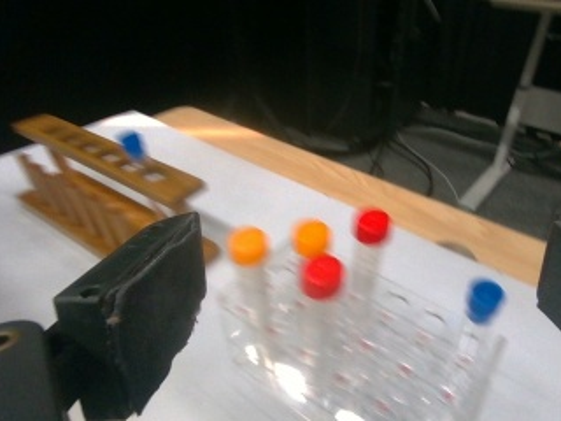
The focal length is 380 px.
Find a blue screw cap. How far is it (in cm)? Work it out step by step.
Location: (486, 292)
Endpoints: (473, 320), (492, 281)
Span in the image = sqrt((492 - 473)**2 + (320 - 281)**2) = 43 px
True span ~ 2.2 cm
Depth = focal length * true span / span in the image = 380 * 2.2 / 43 = 19.4 cm
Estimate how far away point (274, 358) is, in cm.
25.2
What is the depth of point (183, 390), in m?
0.259
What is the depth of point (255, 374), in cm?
26.8
